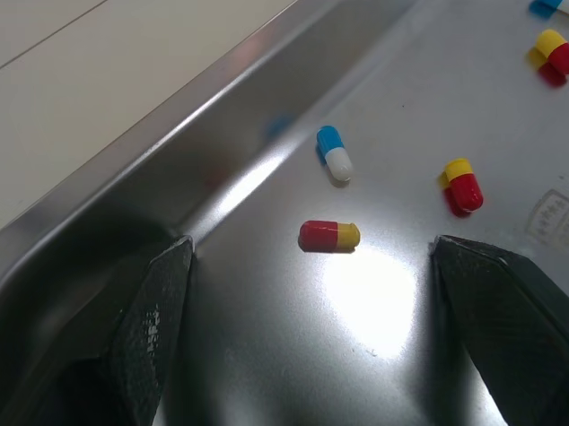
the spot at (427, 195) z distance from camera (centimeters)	11.4
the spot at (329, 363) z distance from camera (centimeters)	9.2
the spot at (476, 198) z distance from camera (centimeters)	10.2
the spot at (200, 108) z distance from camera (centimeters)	10.5
